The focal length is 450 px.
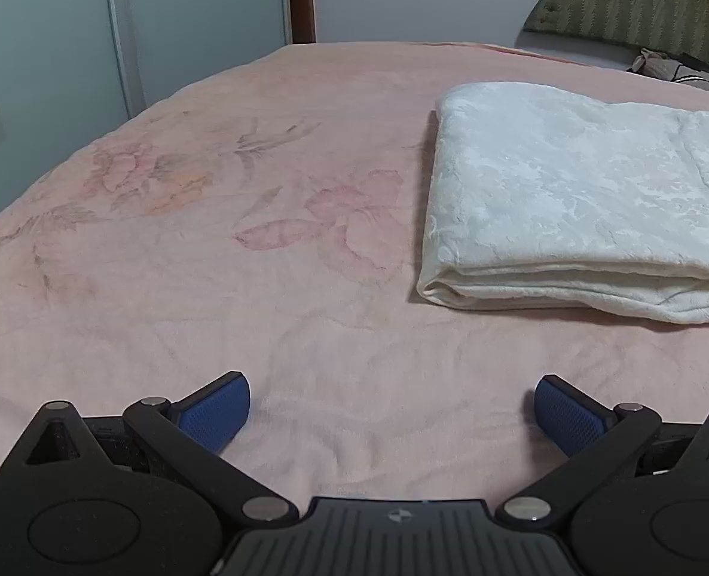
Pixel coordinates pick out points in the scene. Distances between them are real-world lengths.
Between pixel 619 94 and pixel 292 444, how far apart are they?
1.701 feet

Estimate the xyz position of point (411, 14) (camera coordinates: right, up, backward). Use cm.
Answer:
(19.1, 101.0, -142.7)

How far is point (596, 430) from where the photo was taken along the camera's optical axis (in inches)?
3.80

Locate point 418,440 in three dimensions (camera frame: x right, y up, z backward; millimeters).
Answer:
(21, -53, -147)

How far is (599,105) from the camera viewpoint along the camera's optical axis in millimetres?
305

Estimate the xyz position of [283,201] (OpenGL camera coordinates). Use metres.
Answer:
(-0.044, 0.054, -0.273)

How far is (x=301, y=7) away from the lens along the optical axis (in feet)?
4.953

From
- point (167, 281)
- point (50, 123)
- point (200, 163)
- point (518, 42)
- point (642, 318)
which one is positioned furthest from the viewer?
point (518, 42)

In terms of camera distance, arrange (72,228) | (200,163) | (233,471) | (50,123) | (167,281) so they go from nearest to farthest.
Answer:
1. (233,471)
2. (167,281)
3. (72,228)
4. (200,163)
5. (50,123)

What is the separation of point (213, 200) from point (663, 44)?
5.282ft

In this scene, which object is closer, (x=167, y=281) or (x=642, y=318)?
(x=642, y=318)

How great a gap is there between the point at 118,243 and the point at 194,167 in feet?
0.327

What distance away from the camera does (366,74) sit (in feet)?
1.554

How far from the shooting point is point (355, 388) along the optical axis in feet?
0.542

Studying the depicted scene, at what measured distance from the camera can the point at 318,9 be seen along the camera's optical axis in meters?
1.523

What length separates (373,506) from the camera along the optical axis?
0.064 m

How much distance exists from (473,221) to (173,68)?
1.080m

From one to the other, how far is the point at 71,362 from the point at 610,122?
0.382 meters

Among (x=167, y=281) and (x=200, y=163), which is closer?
(x=167, y=281)

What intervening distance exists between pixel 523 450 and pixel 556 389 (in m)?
0.029

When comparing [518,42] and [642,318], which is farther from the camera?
[518,42]

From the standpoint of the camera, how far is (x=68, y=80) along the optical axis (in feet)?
2.213

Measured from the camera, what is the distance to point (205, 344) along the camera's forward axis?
0.183 meters
